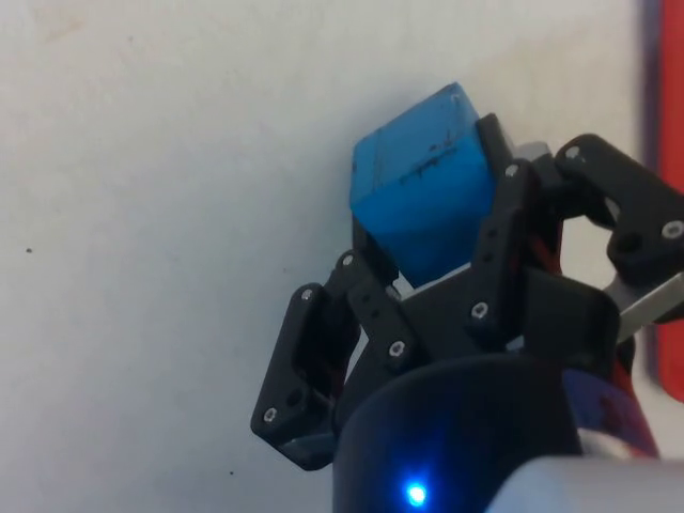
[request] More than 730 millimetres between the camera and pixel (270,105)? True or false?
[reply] False
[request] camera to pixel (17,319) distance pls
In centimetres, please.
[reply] 36.1
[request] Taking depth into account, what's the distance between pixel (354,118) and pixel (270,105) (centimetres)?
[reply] 3.9
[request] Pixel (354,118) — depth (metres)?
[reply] 0.302
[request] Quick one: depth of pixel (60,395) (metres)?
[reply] 0.389
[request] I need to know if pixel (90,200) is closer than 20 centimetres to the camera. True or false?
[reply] False
